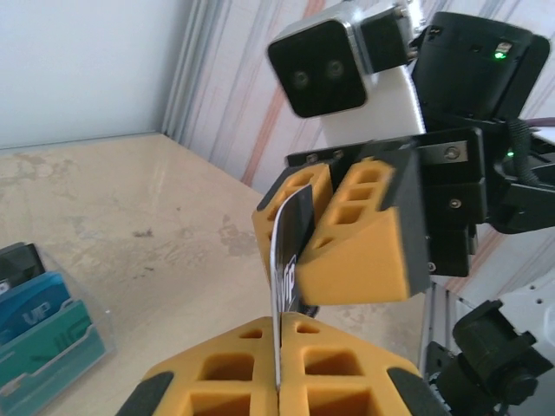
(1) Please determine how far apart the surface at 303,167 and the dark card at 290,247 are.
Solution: 7.1 cm.
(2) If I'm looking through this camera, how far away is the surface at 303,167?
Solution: 17.3 cm.
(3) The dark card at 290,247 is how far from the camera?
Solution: 11.0 cm.
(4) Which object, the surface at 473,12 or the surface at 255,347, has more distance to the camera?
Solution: The surface at 473,12.
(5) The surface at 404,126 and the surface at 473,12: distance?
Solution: 57.5 cm.
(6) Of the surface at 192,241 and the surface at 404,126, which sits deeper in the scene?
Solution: The surface at 192,241.
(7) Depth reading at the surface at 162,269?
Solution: 45.8 cm.
